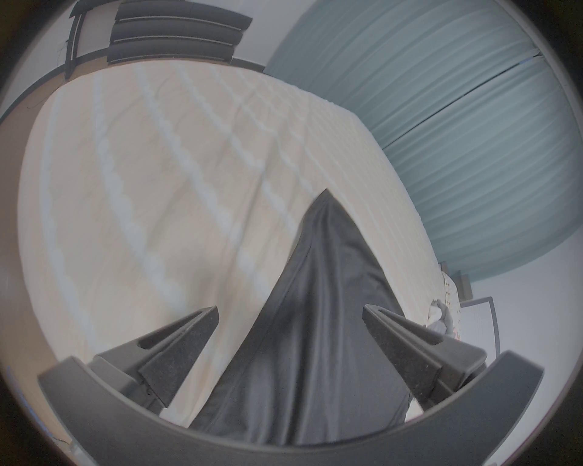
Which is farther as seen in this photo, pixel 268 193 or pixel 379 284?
pixel 379 284

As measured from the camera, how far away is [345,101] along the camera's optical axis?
1121 mm

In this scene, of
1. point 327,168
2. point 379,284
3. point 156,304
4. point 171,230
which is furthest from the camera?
point 327,168

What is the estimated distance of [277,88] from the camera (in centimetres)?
33.9

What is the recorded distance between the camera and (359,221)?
11.74 inches

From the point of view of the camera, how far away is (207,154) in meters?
0.153

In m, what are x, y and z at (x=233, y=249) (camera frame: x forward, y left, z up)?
(0.138, 0.053, -0.015)

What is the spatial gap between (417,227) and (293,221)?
0.924m

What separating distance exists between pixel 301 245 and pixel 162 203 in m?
0.147

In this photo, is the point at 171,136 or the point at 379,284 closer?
the point at 171,136

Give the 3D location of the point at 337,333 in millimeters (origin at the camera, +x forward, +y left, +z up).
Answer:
(169, -57, -124)

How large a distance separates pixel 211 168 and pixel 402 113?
1525mm

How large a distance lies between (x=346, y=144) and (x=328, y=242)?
40.0 centimetres

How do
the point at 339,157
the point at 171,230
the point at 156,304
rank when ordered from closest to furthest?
the point at 156,304
the point at 171,230
the point at 339,157

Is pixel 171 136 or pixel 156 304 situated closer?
pixel 156 304

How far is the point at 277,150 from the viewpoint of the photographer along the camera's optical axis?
226mm

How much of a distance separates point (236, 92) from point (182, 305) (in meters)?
0.344

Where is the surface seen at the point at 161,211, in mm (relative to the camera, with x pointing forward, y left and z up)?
(110, 110, 18)

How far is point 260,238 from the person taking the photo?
0.159m

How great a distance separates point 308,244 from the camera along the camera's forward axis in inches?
7.26

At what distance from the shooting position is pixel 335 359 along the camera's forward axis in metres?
0.154

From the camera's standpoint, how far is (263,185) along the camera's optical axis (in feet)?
0.605

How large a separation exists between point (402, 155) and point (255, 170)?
1451 mm
